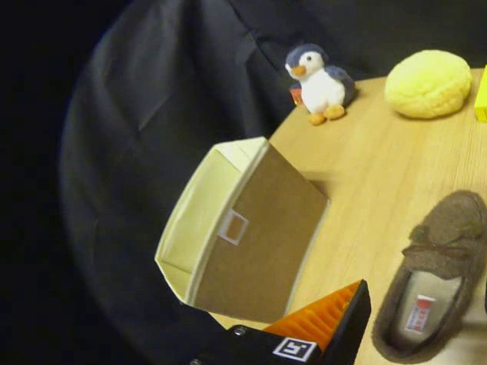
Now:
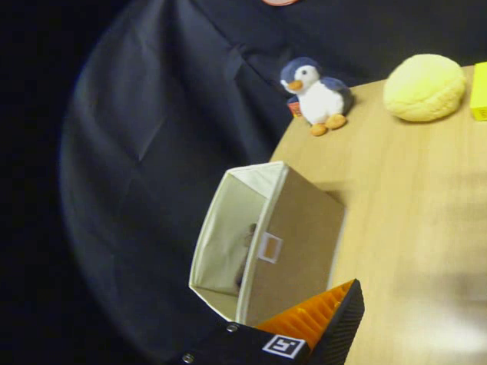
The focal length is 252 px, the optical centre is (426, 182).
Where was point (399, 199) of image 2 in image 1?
[385, 195]
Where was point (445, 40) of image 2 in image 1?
[455, 39]
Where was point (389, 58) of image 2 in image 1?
[398, 53]
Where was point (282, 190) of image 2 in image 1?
[257, 167]
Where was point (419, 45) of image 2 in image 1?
[428, 42]
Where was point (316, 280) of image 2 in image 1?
[282, 271]
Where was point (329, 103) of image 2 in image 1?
[331, 92]
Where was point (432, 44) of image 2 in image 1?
[442, 42]
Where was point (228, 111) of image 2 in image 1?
[233, 94]
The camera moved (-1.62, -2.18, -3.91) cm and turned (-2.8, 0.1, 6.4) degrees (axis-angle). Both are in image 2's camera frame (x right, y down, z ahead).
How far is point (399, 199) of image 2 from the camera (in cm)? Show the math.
Same point in image 1: (385, 195)
Lens distortion: small
Without the rotation = (385, 195) rotated by (2.8, -0.1, -6.4) degrees = (386, 187)
Parallax in x = 386 − 399 = -13 px
Pixels from centre = 386 − 426 = -40 px
Depth = (focal length × move right − pixels from centre × move ahead) ÷ parallax = (252 × (-1.62) − (-40) × (-3.91)) ÷ (-13) = (-408.24 − 156.4) ÷ (-13) = -564.64 ÷ (-13) = 43.4 cm
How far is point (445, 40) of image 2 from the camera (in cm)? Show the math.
Same point in image 1: (455, 39)
Lens distortion: too large to triangulate
Estimated depth ≈ 58.5 cm
